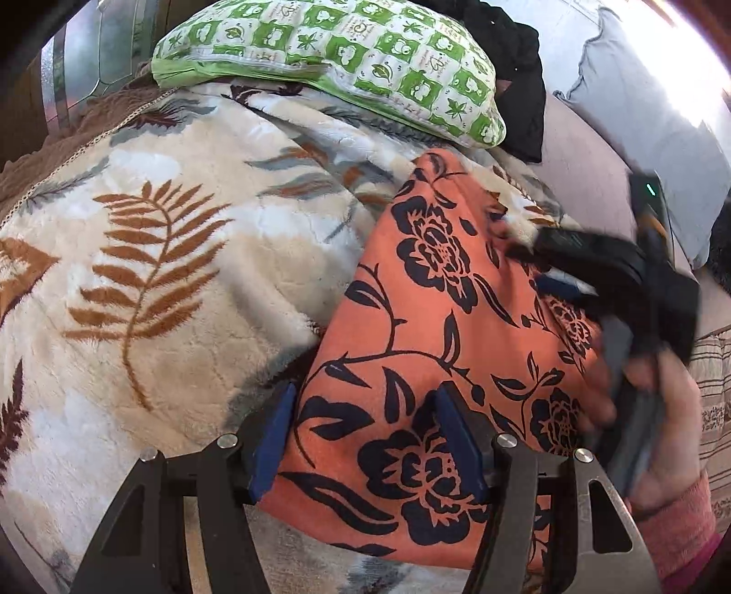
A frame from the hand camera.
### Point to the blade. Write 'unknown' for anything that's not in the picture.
unknown

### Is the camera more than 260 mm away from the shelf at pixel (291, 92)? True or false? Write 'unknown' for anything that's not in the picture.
unknown

### Give a pixel on a leaf-print blanket, and its distance along the optical axis in millimetres. Write 'unknown' for anything that's not in the picture.
(160, 274), 133 mm

